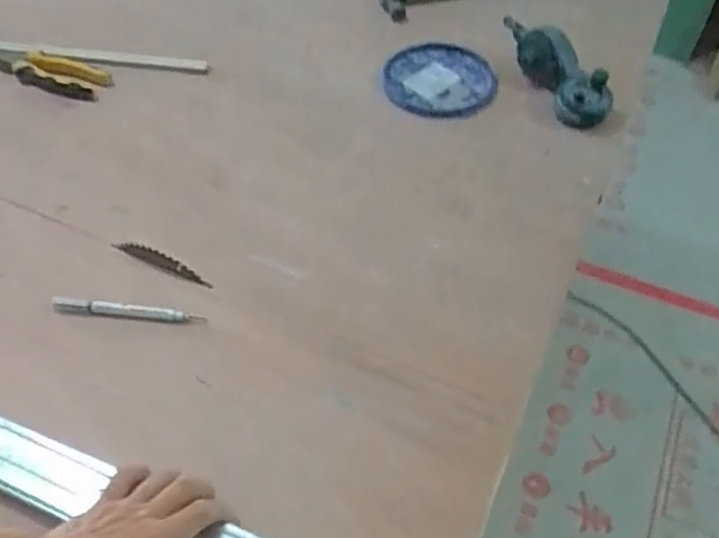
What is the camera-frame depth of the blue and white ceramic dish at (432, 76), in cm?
100.2
